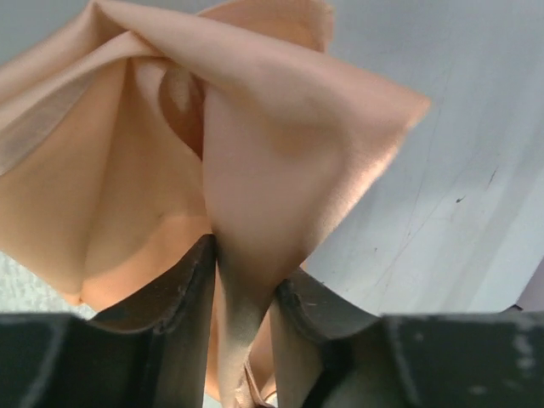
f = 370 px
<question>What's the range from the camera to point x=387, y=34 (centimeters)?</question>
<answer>Approximately 18.3 cm</answer>
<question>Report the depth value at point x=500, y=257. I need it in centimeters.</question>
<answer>Approximately 47.4 cm</answer>
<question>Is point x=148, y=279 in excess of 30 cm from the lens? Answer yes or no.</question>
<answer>No</answer>
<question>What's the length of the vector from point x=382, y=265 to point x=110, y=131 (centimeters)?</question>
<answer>Approximately 23.9 cm</answer>
